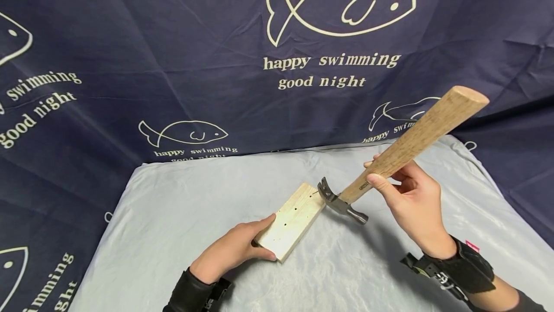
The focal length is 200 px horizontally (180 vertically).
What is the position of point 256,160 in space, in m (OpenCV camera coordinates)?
(-0.078, 0.017, 0.649)

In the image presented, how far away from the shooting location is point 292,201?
0.503 metres

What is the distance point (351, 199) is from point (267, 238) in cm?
20.5

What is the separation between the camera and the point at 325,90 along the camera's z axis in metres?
0.445

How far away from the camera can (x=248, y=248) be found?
380mm

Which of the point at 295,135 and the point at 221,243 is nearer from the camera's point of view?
the point at 221,243

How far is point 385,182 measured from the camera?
307 mm

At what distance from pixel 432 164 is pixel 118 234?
878 mm

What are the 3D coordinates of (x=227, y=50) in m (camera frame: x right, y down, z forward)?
(-0.097, -0.214, 0.370)

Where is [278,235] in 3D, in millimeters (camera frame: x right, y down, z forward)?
(-4, 195, 447)

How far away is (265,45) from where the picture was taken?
1.214ft

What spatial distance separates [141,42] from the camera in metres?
0.342

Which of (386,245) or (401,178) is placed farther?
(386,245)

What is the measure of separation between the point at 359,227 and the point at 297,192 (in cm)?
17.5

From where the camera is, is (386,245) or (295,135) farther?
(295,135)

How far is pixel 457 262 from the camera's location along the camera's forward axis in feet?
0.860

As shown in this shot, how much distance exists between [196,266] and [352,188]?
12.03 inches

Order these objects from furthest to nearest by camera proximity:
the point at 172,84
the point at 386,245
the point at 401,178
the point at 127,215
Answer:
the point at 127,215 → the point at 386,245 → the point at 172,84 → the point at 401,178

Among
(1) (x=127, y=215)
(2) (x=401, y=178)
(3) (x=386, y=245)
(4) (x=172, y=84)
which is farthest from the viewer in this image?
(1) (x=127, y=215)

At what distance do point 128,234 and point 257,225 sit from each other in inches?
14.02

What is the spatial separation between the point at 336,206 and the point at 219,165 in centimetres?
39.3

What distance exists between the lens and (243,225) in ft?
1.341

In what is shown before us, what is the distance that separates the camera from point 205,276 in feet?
1.036
